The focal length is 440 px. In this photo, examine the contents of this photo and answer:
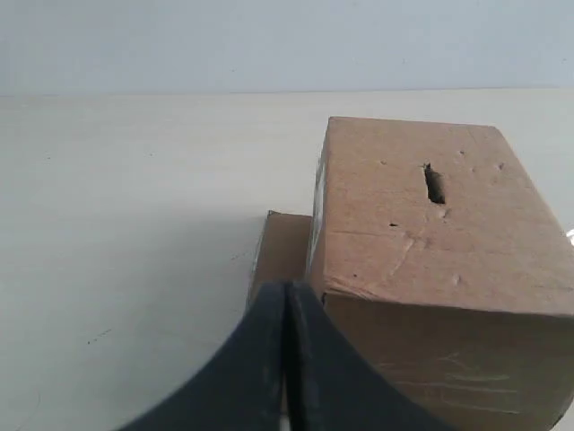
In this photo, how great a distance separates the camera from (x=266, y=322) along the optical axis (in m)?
0.091

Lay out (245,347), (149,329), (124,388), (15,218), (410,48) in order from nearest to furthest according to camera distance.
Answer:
(245,347), (124,388), (149,329), (15,218), (410,48)

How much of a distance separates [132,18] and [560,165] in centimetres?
56.1

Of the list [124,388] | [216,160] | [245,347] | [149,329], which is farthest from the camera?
[216,160]

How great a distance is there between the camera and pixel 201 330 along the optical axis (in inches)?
12.58

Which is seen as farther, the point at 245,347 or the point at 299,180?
the point at 299,180

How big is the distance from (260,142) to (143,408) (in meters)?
0.339

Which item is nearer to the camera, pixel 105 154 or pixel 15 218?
pixel 15 218

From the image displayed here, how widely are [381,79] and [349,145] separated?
387 mm

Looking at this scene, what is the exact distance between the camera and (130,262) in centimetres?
37.4

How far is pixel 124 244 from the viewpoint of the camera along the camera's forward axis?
15.46 inches

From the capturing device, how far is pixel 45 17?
57.8 cm

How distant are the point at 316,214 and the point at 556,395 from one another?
0.170 metres

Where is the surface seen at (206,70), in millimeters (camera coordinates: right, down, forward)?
(-114, -181, 642)

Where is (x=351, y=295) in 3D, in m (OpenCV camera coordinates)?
(0.031, 0.047, 0.209)

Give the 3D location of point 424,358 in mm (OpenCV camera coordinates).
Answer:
(71, 82, 225)

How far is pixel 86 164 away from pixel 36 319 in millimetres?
215

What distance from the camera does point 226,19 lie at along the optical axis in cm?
60.1

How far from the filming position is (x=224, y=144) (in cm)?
53.9

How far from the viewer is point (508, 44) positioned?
0.652 meters

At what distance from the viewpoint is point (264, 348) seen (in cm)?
8.2

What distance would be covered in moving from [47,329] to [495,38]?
2.163ft

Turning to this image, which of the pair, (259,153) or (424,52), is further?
(424,52)
